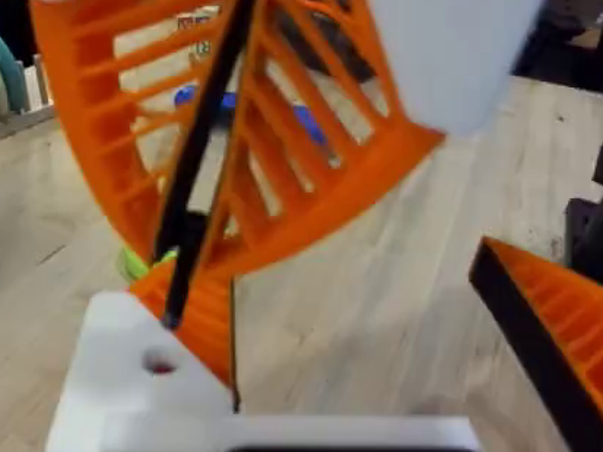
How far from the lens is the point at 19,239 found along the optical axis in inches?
16.44

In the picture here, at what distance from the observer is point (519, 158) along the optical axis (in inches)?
25.90

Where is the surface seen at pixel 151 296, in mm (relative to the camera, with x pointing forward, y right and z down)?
(127, -37, 17)

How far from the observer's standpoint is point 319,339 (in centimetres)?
38.2

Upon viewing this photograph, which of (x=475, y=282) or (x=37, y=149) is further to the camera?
(x=37, y=149)

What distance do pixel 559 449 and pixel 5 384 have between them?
0.340 metres

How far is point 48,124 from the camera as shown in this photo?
58.2cm

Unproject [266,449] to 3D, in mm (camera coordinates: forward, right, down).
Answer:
(85, -6, 36)

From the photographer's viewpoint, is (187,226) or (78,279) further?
(78,279)

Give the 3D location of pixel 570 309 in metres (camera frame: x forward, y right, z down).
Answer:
(0.192, 0.089, 0.028)

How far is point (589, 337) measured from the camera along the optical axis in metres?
0.198

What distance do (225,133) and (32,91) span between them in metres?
0.260

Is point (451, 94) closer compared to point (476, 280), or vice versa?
point (451, 94)

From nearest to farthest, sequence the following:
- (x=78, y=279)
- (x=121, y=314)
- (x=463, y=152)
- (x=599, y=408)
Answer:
(x=121, y=314) < (x=599, y=408) < (x=78, y=279) < (x=463, y=152)

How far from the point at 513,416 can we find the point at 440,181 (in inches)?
11.38

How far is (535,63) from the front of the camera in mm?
1728

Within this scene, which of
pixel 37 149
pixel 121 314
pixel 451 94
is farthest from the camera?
pixel 37 149

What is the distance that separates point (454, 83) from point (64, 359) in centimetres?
31.9

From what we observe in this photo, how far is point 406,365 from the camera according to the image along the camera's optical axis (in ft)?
1.231

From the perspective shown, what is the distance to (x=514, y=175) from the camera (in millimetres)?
622

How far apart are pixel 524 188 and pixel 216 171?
1.072 ft

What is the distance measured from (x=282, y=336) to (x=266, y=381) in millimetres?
42

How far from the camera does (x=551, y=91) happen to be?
0.862 metres
